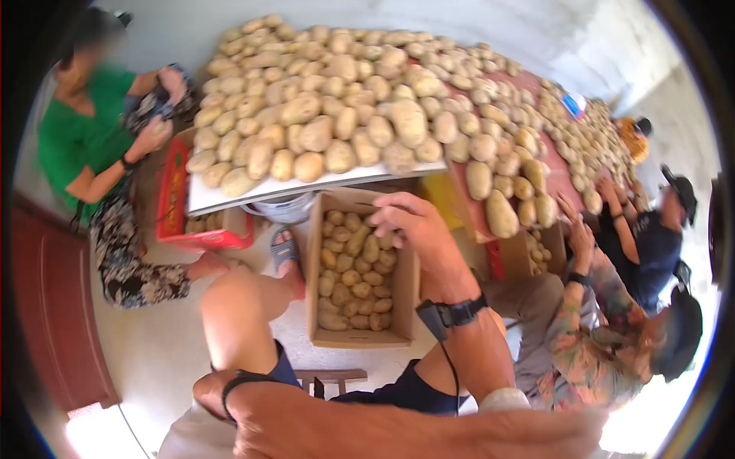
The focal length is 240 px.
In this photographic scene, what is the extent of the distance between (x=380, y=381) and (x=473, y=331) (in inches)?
24.26

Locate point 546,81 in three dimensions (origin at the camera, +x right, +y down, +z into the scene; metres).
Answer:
(0.897, -0.760, 0.733)

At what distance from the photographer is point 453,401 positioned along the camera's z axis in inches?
13.10

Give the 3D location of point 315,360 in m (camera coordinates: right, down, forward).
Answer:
(-0.183, 0.446, 0.717)

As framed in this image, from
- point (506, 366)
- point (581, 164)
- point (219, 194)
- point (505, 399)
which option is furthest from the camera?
point (581, 164)

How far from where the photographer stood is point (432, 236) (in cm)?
31.1

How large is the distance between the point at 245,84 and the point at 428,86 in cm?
46.1

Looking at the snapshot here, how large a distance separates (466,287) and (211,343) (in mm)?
381

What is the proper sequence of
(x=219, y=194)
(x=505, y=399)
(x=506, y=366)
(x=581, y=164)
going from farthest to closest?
(x=581, y=164) → (x=219, y=194) → (x=506, y=366) → (x=505, y=399)

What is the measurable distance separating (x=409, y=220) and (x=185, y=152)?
80.3cm

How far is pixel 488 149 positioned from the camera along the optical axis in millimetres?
452

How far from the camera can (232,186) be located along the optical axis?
389 mm

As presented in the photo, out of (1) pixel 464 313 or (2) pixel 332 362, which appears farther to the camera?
(2) pixel 332 362

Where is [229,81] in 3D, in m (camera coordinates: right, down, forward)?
(-0.356, -0.387, 0.432)

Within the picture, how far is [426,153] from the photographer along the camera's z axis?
465 millimetres

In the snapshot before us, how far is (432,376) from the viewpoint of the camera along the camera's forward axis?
374 millimetres

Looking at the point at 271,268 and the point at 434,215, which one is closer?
the point at 434,215

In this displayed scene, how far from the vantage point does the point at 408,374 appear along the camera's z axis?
0.420 metres

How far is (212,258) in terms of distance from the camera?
0.675m

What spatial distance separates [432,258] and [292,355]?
65.2 cm

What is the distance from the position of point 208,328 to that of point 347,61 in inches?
23.23

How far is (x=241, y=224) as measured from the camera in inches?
24.67

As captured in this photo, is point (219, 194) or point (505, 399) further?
point (219, 194)
